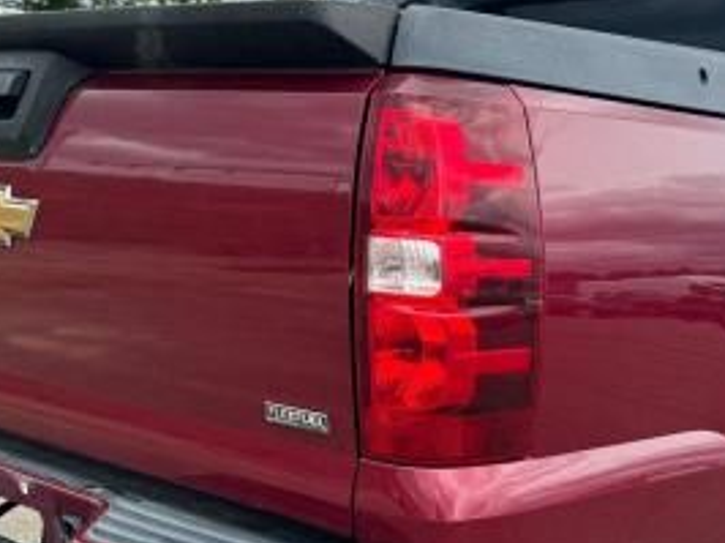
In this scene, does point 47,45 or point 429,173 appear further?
point 47,45

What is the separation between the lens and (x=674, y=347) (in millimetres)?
2019

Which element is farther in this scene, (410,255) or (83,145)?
(83,145)

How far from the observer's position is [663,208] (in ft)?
6.60

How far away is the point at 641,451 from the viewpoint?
6.53 feet

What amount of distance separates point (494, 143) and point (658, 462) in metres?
0.61

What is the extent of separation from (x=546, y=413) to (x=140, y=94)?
90cm

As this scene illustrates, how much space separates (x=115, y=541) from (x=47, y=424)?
54 cm

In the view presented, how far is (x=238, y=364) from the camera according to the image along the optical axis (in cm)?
204

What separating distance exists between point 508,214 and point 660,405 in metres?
0.45

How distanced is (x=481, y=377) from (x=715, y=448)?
1.79 ft

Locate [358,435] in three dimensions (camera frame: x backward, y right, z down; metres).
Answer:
(-1.87, 0.00, 0.24)

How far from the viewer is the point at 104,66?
2318 millimetres

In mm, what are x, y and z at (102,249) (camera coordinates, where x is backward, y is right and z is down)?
(-2244, -440, -35)

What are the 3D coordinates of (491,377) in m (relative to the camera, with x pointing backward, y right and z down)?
(-1.81, 0.19, 0.16)

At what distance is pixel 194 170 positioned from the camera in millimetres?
2087

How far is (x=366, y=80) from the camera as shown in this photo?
74.4 inches

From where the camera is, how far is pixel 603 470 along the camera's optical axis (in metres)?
1.93

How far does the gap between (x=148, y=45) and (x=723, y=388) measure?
1.13 meters

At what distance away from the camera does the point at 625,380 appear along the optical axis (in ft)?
6.41

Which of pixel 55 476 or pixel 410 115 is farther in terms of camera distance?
pixel 55 476
